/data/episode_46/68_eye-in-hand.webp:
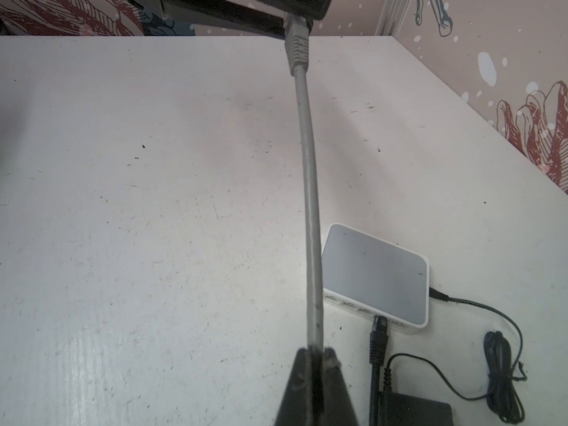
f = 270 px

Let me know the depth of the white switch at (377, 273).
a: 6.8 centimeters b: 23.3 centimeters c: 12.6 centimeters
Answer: b
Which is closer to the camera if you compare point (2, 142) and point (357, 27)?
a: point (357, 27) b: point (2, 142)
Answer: b
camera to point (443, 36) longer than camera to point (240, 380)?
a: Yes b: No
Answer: a
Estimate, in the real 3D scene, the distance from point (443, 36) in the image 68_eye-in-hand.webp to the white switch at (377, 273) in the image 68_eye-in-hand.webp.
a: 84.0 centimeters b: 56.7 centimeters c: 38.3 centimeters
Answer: b
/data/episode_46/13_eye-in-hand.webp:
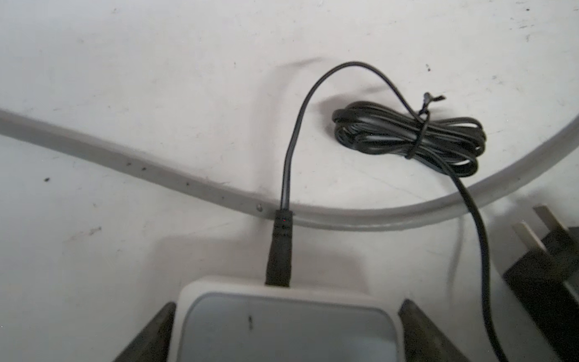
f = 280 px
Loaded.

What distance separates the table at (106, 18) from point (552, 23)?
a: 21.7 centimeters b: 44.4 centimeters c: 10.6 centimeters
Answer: a
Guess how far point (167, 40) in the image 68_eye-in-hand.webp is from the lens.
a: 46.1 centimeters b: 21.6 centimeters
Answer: a
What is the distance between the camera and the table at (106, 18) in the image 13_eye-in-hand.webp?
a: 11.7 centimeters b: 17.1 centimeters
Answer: a
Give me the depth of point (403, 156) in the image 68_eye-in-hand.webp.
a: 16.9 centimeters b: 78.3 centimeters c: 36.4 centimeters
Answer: c
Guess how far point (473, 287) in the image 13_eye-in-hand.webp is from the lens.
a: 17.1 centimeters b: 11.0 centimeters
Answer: b
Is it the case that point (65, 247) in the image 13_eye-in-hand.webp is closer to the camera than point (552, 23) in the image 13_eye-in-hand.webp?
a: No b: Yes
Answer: b
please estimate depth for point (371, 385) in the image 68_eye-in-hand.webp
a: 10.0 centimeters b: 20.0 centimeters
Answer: b
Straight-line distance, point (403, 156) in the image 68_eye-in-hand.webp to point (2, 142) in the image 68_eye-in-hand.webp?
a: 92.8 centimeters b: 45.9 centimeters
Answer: b
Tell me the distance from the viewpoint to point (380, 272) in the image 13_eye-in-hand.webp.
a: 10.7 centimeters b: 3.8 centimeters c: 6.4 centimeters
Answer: a
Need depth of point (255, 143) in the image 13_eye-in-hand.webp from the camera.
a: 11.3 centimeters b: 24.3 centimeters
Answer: a
